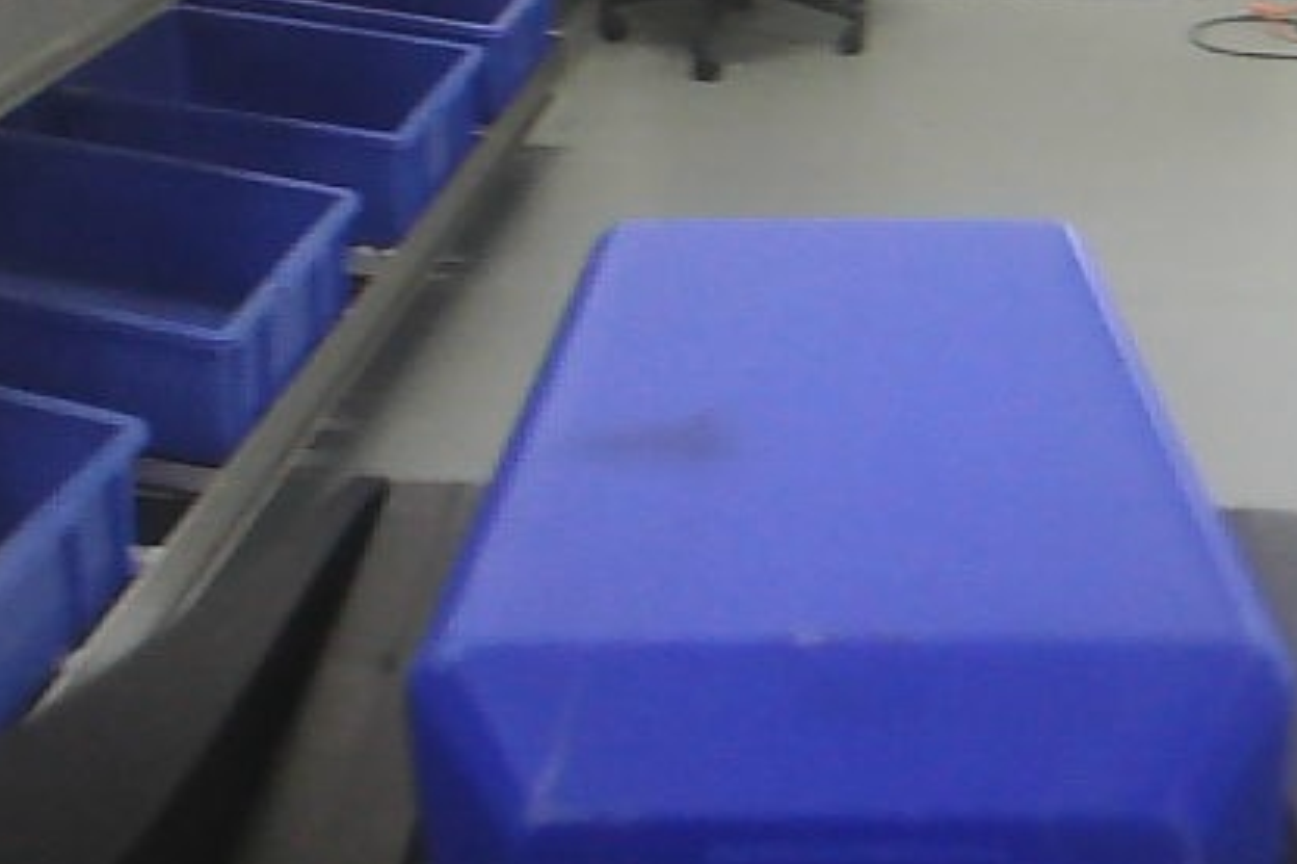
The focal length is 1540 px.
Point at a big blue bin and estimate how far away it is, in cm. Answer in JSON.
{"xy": [855, 687], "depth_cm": 7.3}
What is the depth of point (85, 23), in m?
1.389
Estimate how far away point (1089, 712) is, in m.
0.072
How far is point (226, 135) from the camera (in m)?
1.984
